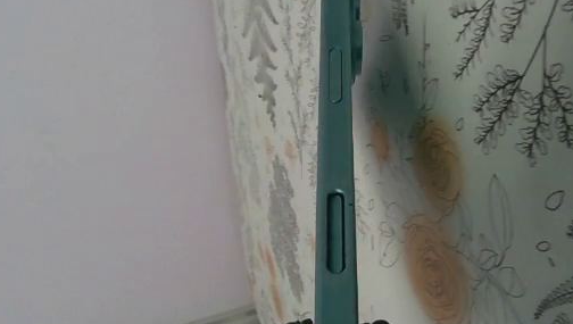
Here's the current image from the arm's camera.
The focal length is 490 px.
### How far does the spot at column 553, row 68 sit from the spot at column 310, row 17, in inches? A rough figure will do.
6

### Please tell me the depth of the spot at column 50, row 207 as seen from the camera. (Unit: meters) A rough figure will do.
0.53

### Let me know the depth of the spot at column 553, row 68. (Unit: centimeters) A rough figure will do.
10

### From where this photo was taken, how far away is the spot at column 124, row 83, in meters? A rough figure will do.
0.50

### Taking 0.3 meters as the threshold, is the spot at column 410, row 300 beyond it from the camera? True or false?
False

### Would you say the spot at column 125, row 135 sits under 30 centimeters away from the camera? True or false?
False

